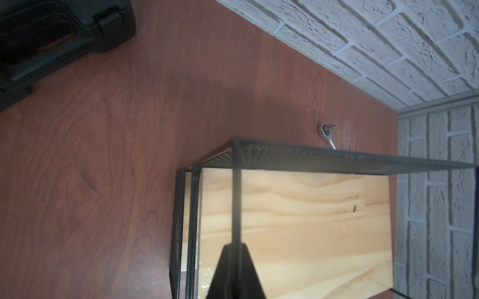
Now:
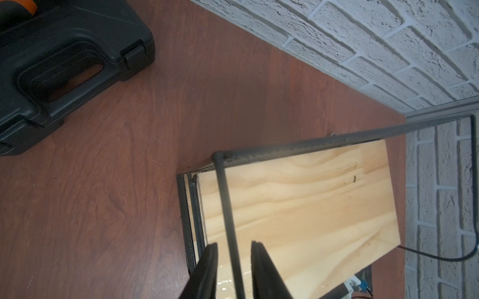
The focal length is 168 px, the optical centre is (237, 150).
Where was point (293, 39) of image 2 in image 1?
[284, 25]
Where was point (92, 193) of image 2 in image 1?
[62, 169]
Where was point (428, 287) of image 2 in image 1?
[416, 284]
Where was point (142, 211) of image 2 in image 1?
[117, 191]
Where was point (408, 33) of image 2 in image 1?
[399, 20]
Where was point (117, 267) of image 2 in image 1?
[88, 248]
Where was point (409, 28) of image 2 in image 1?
[400, 14]
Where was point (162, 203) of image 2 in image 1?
[140, 184]
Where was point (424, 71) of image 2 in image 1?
[416, 64]
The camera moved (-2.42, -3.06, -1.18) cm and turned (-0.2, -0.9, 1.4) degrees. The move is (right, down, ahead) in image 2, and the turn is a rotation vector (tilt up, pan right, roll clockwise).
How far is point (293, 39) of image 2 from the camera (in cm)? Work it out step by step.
Same point in image 1: (284, 25)
Lens distortion: small, but non-square pixels can throw off triangulation
Depth by eye ≈ 39.7 cm
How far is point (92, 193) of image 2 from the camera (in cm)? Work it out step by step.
Same point in image 1: (62, 169)
Lens distortion: small
Without the rotation = (62, 169) rotated by (0.2, 0.9, -1.4) degrees = (68, 172)
Parallax in x = 68 − 92 = -24 px
Pixels from centre = 68 − 237 = -169 px
Depth = (focal length × move right − pixels from centre × move ahead) ÷ parallax = (168 × (-2.42) − (-169) × (-1.18)) ÷ (-24) = (-406.56 − 199.42) ÷ (-24) = -605.98 ÷ (-24) = 25.2 cm
